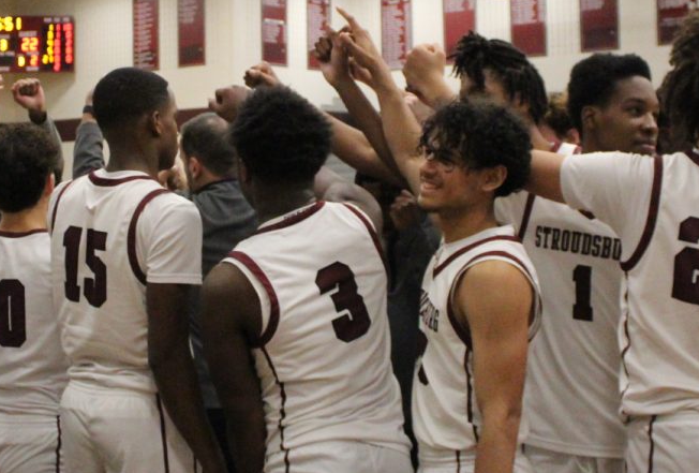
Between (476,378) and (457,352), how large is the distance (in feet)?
0.30

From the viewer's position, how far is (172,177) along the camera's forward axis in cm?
426

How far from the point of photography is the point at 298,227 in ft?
8.21

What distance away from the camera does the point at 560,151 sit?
3.13 m

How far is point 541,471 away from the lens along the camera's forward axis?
2.65 metres

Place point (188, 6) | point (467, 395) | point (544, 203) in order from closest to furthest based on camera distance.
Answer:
point (467, 395) < point (544, 203) < point (188, 6)

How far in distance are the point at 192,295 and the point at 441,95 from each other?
0.90m

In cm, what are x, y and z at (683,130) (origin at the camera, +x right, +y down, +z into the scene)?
(71, -23, 250)

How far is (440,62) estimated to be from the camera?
2.96m

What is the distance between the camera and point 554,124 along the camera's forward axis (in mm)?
4435

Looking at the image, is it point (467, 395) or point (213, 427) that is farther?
point (213, 427)

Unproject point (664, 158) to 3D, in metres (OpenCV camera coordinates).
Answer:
(0.66, -0.16, 2.44)

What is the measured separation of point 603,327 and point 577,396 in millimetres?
185

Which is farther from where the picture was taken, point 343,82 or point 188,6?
point 188,6

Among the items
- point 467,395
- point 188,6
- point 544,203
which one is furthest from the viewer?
point 188,6

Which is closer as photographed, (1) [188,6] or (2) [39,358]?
(2) [39,358]

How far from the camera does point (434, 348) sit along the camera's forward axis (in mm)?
2409

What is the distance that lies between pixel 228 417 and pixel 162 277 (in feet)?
1.21

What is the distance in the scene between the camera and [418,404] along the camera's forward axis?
2.45 metres

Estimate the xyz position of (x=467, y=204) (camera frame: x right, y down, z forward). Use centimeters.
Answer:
(25, -7, 242)

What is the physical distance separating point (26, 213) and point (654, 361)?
5.64 feet

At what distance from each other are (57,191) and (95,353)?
1.53ft

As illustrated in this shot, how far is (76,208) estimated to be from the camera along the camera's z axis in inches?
110
